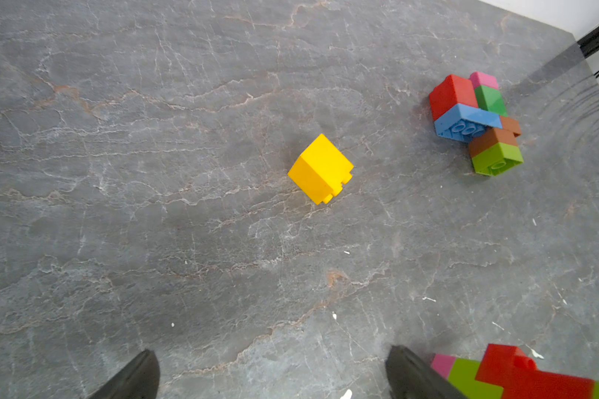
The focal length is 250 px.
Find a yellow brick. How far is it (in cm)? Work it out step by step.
Position in the image: (320, 168)
Opposite edges: (302, 152), (340, 191)
Size in the image = sqrt((340 - 302)^2 + (191 - 152)^2) = 54 px
Real size ≈ 4.3 cm
Distance from the camera = focal length * real size / size in the image = 250 * 4.3 / 54 = 19.9 cm
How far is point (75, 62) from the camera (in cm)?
20.2
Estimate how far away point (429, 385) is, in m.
0.071
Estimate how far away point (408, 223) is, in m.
0.253
